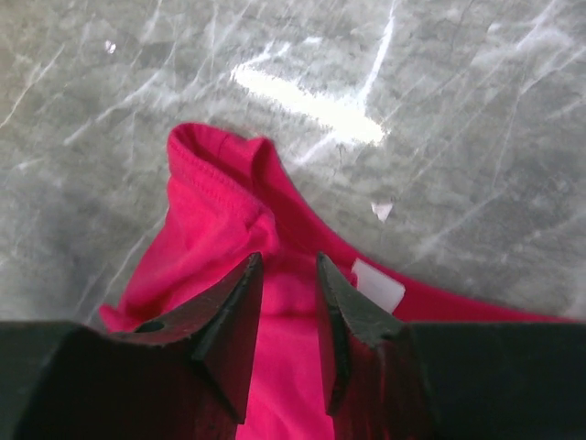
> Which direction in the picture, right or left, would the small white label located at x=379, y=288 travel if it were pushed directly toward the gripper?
Left
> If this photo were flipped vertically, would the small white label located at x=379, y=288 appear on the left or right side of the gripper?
Right
